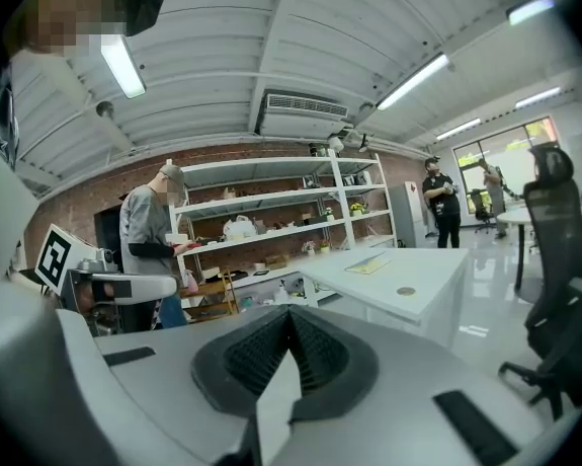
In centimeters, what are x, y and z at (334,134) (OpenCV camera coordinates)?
(81.9, -184.5, 251.2)

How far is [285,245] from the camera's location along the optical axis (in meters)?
2.322

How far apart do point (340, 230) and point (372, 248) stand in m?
1.641

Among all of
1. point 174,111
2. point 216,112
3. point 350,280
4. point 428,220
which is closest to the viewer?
point 350,280

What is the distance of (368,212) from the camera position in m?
2.285

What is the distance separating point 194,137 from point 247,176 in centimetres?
104.7

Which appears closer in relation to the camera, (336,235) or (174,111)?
(174,111)

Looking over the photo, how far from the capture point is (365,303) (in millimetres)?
460

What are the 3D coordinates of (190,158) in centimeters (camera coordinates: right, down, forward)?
(-150.9, -112.2, 191.9)

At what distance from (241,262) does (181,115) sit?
7.583ft

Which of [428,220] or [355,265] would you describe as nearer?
[355,265]

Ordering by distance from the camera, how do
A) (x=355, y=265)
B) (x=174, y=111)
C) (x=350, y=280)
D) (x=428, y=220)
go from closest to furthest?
(x=350, y=280) → (x=355, y=265) → (x=174, y=111) → (x=428, y=220)

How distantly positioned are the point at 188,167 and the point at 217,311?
1482 millimetres

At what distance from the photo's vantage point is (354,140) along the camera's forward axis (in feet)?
8.636

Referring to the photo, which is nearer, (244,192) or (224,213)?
(244,192)

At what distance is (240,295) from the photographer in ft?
6.415

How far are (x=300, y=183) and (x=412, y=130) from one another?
3.434 metres

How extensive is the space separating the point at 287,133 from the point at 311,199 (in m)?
1.163

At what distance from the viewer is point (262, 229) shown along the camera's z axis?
1.612 metres

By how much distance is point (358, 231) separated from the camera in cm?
281.5

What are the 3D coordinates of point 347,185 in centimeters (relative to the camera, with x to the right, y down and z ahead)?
(90.0, -74.6, 228.8)

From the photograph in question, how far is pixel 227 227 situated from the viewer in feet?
4.930

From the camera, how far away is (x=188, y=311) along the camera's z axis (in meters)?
1.215
